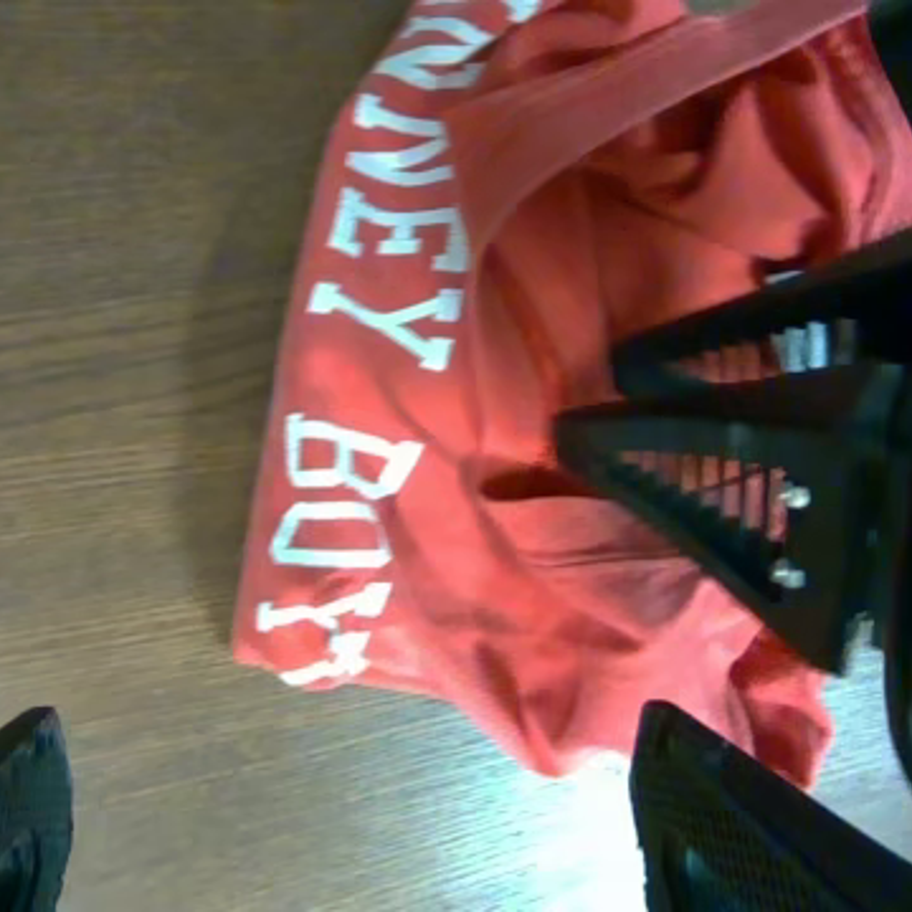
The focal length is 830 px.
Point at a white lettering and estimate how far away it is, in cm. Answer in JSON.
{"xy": [345, 510], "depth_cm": 21.2}
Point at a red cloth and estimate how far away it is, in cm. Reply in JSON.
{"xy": [604, 155], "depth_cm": 21.7}
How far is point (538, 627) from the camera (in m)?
0.241
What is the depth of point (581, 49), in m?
0.215
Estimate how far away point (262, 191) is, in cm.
24.5
